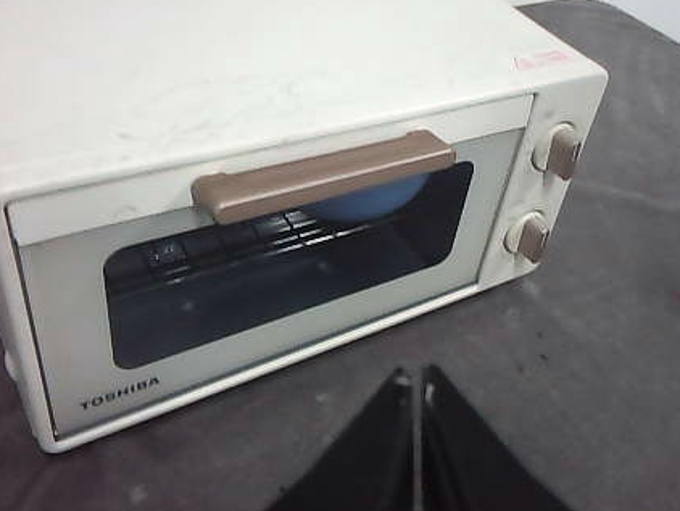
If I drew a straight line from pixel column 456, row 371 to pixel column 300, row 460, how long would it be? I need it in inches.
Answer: 5 inches
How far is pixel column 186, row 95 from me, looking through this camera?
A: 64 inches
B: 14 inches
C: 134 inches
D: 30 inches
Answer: B
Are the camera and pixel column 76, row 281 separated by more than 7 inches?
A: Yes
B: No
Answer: A
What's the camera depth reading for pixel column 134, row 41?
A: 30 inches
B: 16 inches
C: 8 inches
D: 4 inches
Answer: B
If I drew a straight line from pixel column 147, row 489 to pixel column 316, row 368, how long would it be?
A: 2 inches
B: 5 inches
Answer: B
